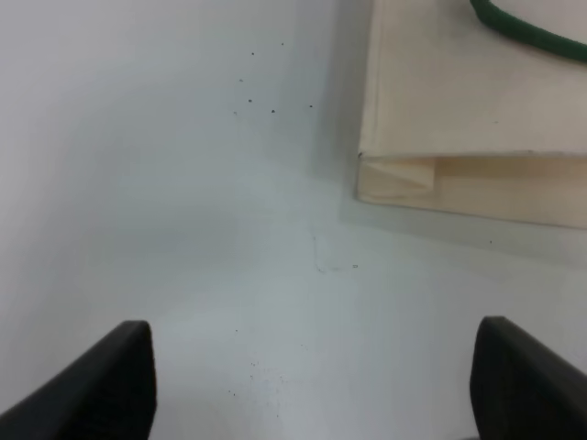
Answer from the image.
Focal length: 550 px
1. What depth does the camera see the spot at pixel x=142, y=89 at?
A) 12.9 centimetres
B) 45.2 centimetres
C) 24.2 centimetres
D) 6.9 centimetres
B) 45.2 centimetres
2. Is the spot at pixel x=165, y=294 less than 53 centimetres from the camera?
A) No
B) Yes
B) Yes
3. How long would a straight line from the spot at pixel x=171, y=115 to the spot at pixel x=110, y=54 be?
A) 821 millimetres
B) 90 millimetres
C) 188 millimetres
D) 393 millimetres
B) 90 millimetres
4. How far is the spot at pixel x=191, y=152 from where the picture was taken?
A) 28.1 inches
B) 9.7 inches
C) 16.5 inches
C) 16.5 inches
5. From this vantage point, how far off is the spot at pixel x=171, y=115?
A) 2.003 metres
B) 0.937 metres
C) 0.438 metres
C) 0.438 metres
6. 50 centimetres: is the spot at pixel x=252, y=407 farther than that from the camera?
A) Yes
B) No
B) No
